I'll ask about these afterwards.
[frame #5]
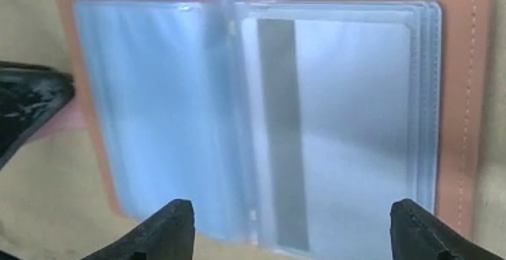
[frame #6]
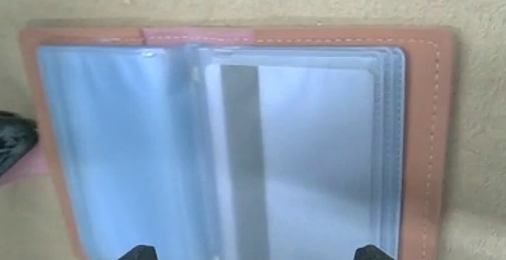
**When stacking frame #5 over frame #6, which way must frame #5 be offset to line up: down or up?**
Down.

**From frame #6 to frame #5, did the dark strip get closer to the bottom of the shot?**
No.

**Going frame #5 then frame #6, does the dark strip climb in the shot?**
No.

